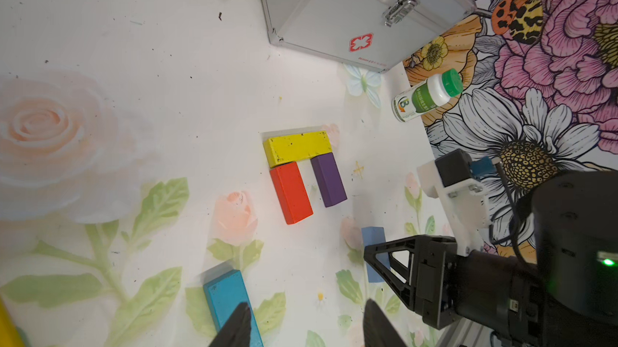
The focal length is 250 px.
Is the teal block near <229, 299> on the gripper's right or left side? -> left
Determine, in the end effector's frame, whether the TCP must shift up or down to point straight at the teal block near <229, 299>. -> down
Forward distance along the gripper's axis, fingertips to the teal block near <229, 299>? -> about 0.080 m
